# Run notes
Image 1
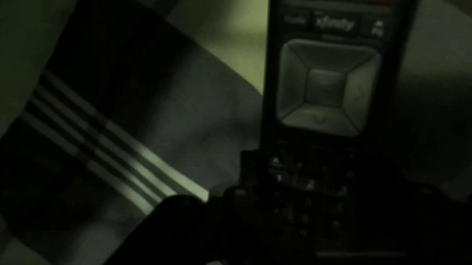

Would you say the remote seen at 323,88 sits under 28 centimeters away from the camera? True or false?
true
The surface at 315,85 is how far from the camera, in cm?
12.6 centimeters
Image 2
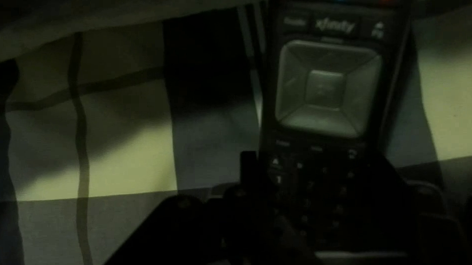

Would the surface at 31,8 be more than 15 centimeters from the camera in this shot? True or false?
true
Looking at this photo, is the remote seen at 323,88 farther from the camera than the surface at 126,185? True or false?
false
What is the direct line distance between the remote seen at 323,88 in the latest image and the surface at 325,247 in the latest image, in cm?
7.4 centimeters
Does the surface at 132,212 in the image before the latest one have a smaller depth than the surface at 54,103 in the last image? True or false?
true
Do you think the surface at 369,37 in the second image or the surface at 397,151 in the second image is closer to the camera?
the surface at 369,37 in the second image
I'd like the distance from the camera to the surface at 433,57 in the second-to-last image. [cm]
14.2 centimeters
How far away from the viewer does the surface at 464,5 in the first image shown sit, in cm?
13.5 centimeters
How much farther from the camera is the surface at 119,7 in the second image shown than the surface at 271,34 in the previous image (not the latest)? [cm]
8.1 centimeters
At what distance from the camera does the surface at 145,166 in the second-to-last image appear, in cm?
19.4 centimeters
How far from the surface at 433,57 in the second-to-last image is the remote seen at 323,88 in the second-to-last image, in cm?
5.3 centimeters
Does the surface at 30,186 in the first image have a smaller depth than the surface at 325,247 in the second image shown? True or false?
false
